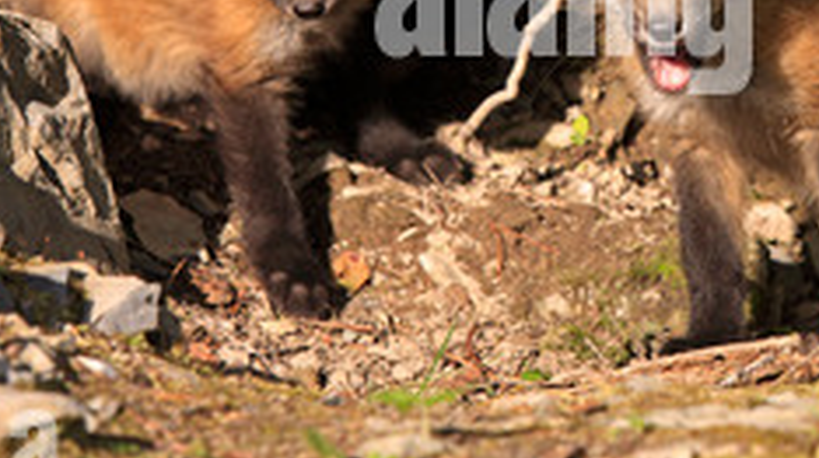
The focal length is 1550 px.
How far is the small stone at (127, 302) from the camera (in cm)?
350.4
